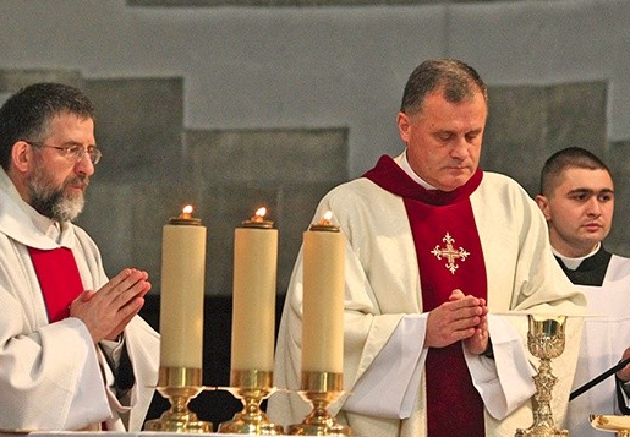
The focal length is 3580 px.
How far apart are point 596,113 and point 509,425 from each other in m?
5.43

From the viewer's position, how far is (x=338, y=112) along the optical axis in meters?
16.9

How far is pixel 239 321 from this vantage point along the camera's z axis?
871 cm

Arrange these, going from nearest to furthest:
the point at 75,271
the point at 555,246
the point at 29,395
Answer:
the point at 29,395, the point at 75,271, the point at 555,246

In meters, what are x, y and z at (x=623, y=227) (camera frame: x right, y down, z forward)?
(1.40, 0.04, 16.27)

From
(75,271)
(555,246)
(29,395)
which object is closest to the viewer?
(29,395)

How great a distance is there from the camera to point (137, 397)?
11.4 metres

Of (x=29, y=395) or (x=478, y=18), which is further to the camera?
(x=478, y=18)

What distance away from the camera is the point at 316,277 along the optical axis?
28.7ft

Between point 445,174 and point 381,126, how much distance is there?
5.24 m

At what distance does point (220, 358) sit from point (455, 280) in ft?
16.3

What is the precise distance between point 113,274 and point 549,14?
93.6 inches

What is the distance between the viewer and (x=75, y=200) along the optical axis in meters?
11.4

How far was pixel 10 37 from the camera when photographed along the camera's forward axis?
1688cm

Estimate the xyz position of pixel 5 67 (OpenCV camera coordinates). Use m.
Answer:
(-1.45, -0.71, 16.82)

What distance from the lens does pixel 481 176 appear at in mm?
12079

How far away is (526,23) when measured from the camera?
55.0ft

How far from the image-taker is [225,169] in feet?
55.5

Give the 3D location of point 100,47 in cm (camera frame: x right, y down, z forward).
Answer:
(-101, -81, 1696)

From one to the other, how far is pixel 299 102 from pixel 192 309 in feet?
27.3

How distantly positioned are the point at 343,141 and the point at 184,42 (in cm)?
90

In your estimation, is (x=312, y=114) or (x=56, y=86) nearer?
(x=56, y=86)
